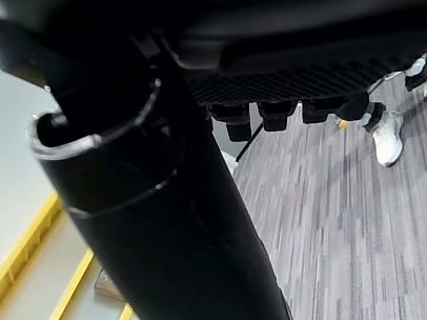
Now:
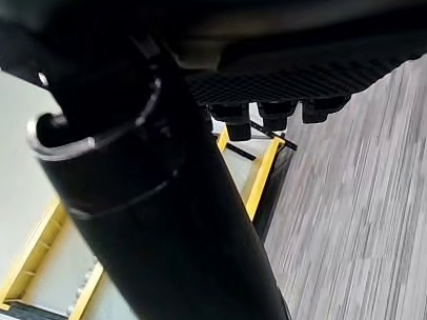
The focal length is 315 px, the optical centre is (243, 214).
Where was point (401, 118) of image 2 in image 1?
[307, 209]
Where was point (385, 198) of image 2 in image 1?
[301, 276]
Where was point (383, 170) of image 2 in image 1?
[298, 252]
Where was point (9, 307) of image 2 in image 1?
out of view
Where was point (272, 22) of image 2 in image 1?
on the gripper
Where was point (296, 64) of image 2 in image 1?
on the gripper
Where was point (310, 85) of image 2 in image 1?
on the gripper
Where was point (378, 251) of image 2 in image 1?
out of view
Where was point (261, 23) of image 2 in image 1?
on the gripper
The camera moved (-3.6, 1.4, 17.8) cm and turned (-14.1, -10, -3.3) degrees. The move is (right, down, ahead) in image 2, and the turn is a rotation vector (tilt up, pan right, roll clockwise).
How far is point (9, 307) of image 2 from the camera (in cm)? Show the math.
Same point in image 1: out of view, so can't triangulate
Depth: about 168.1 cm
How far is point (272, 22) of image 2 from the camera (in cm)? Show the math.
Same point in image 1: it moves with the camera, so can't triangulate
Depth: about 5.5 cm
